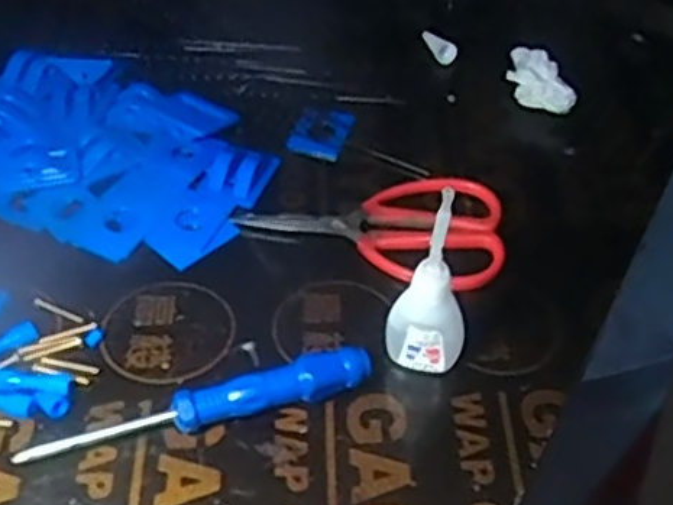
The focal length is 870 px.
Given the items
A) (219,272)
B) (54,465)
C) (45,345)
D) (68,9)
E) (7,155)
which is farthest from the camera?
(68,9)

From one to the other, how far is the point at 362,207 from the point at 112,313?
146 millimetres

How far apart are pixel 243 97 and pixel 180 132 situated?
5.4cm

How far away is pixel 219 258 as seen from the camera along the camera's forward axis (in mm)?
470

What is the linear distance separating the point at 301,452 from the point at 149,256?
143 millimetres

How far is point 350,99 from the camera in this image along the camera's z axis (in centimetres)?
55.1

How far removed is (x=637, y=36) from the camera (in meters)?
0.610

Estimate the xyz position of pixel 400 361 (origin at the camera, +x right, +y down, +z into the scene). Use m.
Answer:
(0.031, 0.052, 0.416)

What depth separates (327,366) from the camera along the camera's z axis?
0.396 metres

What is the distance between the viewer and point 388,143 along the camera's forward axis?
52.8 centimetres

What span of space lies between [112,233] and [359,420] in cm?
17.3

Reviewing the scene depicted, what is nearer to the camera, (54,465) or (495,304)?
(54,465)

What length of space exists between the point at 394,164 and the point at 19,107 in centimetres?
22.3

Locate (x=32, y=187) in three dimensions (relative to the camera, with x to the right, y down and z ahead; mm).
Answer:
(-165, -35, 498)

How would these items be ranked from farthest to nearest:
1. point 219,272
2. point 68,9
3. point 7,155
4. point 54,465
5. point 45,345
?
point 68,9
point 7,155
point 219,272
point 45,345
point 54,465

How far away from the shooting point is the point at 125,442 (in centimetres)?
38.7

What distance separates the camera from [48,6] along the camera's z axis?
0.642 m

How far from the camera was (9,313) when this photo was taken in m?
0.433

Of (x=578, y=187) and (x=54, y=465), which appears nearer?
(x=54, y=465)

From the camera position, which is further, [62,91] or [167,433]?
[62,91]

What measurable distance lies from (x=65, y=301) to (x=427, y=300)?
0.183 metres

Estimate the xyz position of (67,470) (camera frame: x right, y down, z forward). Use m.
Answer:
(-0.114, 0.094, 0.379)

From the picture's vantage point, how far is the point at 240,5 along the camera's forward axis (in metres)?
0.623
